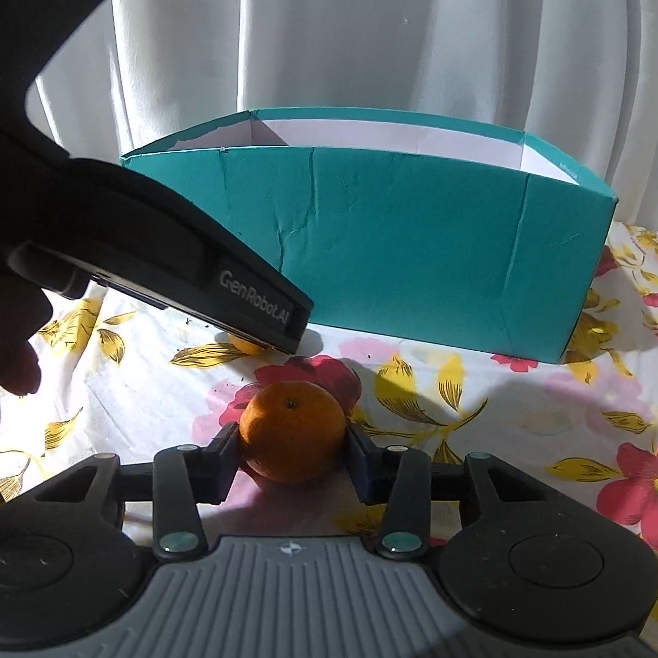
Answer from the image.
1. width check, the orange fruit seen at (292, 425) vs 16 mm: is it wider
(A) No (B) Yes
(B) Yes
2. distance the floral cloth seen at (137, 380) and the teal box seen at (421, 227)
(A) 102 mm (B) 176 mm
(B) 176 mm
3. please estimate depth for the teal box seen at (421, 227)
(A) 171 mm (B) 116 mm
(A) 171 mm
